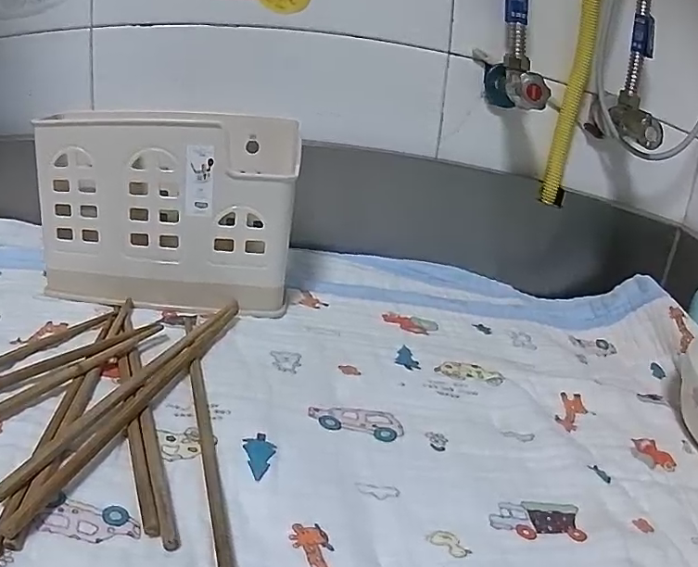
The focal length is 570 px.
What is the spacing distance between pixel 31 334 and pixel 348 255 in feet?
0.973

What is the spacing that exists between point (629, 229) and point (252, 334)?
1.448 ft

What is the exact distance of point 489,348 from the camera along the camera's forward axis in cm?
44.5

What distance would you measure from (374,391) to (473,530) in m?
0.121

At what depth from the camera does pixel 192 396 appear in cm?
31.7

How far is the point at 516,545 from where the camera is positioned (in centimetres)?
25.5

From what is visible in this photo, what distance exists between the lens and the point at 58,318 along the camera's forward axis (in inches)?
15.02

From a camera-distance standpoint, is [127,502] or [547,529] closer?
[127,502]

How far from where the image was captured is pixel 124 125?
0.360 metres

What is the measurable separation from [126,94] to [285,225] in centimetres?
22.9

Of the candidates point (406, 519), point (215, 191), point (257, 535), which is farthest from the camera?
point (215, 191)

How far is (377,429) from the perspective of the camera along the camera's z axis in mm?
322

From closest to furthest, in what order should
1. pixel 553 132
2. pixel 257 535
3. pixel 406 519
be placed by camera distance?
pixel 257 535 < pixel 406 519 < pixel 553 132

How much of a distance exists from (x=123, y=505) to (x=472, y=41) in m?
0.499

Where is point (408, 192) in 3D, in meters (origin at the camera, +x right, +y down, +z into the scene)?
(0.059, -0.088, 0.546)

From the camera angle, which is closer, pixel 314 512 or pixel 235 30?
pixel 314 512

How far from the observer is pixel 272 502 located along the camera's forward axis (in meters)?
0.251

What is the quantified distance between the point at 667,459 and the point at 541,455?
11.6 cm

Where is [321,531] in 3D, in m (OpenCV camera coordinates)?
(-0.010, 0.110, 0.240)

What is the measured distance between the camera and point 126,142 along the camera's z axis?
0.366 metres

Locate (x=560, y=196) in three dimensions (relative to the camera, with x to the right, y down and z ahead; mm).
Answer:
(221, -97, 563)

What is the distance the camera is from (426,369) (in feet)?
1.300

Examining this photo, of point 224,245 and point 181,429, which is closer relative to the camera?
point 181,429
